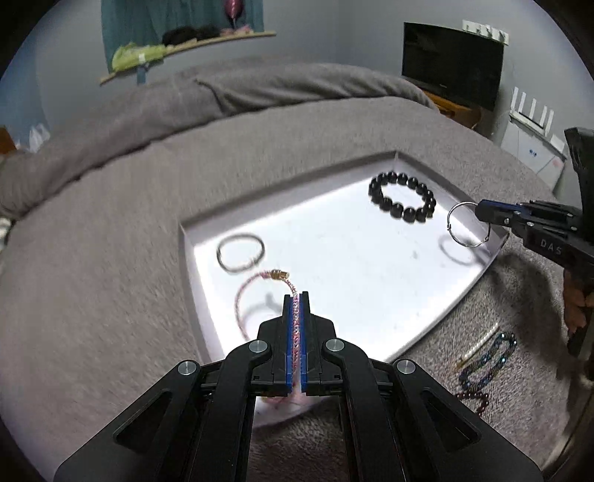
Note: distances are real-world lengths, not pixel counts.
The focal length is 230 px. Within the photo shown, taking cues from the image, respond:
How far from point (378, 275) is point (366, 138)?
0.302 meters

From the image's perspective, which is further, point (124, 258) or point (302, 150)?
point (302, 150)

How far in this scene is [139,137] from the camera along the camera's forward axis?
1.447 ft

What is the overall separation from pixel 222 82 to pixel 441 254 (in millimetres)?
631

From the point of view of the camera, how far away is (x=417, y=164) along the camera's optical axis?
10.18 inches

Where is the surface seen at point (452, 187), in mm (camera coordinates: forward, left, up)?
(224, -188, 70)

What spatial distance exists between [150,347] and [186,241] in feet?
0.352

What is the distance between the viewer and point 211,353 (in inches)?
5.13

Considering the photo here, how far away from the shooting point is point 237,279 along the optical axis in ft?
0.640

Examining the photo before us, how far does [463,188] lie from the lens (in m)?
0.268

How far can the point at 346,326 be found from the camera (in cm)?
16.2

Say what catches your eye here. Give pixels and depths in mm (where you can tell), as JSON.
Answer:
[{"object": "white tray", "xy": [407, 161], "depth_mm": 271}, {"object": "thin pink cord bracelet", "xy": [256, 292]}]

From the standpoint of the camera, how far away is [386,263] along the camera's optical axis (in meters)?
0.198

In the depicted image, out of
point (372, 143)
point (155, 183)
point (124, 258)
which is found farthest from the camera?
point (372, 143)

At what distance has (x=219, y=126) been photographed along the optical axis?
0.466 m

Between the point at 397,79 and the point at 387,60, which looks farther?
the point at 387,60

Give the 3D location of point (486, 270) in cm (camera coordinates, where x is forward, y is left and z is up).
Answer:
(17.7, -19.8, -2.7)

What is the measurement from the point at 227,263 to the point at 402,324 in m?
0.163
